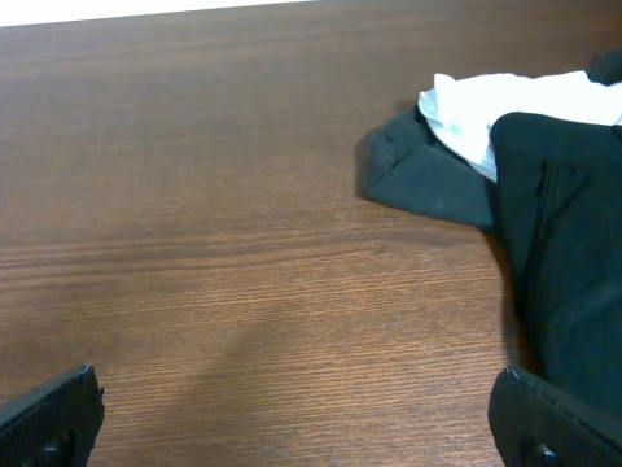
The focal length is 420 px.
**Question:** How far into the scene is the spot at (404, 61), counting from the camera (millimetres)?
**Answer:** Approximately 442 mm.

**Question:** Find a white garment. Give the pixel, then the depth in millimetres.
**Answer:** (506, 105), 345 mm

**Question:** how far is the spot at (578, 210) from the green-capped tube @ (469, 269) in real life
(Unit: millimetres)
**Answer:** Can't see any green-capped tube.

